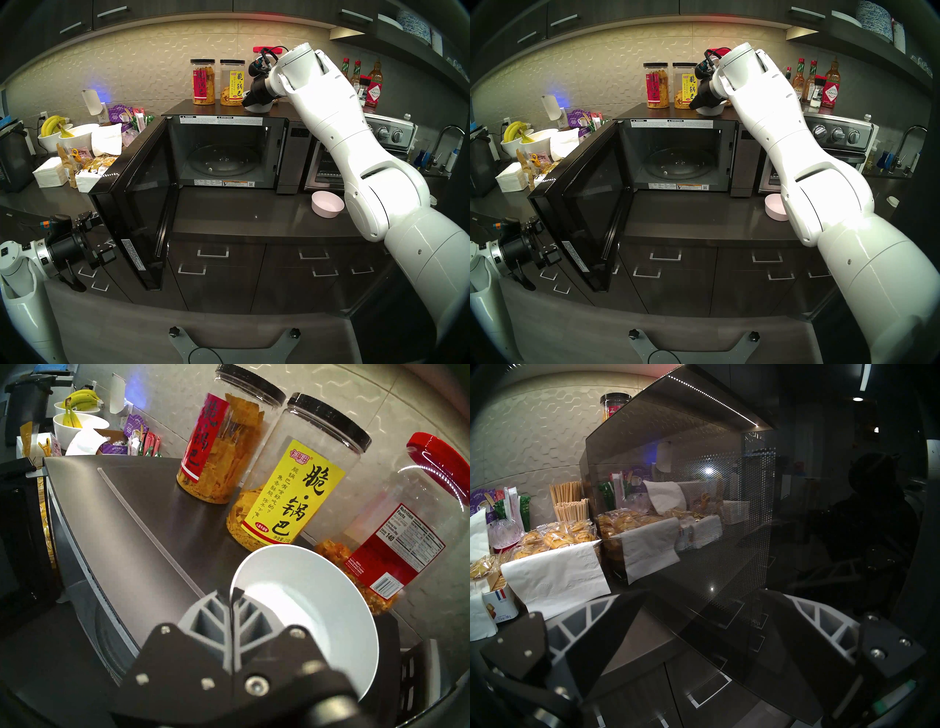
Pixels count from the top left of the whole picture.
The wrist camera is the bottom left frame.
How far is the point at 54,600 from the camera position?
31.3 centimetres

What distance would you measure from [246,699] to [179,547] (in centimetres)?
15.7

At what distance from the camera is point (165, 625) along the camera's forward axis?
0.259ft

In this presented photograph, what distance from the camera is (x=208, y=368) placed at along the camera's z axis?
0.399 m

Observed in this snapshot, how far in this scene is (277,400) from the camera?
205mm

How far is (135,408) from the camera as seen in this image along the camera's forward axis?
0.599 meters

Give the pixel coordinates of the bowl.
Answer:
(307,608)

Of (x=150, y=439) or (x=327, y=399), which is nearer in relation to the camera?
(x=327, y=399)

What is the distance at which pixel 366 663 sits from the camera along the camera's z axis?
0.400 feet

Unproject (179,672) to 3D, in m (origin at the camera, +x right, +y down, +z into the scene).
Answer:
(-0.018, 0.041, 0.057)

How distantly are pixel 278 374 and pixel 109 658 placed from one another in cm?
61.4

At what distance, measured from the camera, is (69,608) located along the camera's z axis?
0.334 metres

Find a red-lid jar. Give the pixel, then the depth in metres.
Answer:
(414, 514), 0.165 metres

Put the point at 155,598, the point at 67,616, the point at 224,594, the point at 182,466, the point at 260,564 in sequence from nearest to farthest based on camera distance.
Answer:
the point at 224,594 < the point at 155,598 < the point at 260,564 < the point at 182,466 < the point at 67,616

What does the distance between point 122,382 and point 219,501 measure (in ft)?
2.186

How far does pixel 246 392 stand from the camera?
0.632 feet

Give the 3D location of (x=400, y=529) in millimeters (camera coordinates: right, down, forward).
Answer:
(175, -16, 177)

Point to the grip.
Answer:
(229, 594)

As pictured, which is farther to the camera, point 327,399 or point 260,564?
point 327,399

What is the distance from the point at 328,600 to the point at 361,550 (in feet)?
0.278
